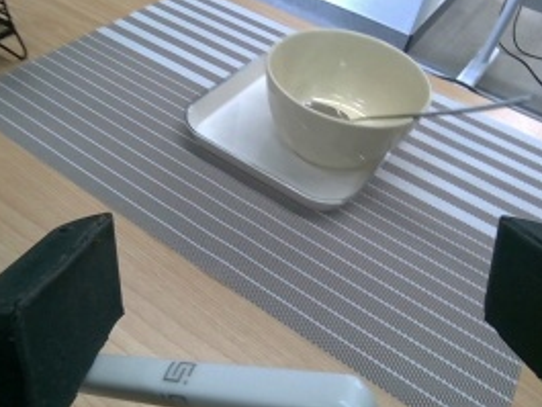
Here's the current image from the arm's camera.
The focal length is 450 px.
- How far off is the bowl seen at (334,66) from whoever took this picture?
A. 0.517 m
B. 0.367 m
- B
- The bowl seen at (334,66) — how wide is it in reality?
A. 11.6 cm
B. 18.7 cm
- A
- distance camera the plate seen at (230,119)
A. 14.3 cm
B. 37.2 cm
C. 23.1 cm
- B
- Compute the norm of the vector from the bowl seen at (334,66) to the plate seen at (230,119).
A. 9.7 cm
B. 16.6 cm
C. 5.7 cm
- A
